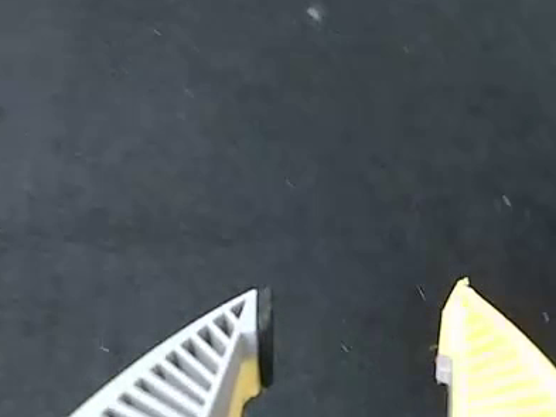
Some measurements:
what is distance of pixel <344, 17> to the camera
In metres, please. Approximately 0.323 metres.
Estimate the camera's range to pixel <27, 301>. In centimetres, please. Approximately 25.1 centimetres.
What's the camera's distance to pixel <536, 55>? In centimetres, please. Approximately 31.0 centimetres.
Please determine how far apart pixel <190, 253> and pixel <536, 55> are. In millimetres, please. Approximately 194 millimetres.
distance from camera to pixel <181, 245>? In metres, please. Approximately 0.262 metres.
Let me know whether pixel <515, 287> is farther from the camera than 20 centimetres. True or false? True.
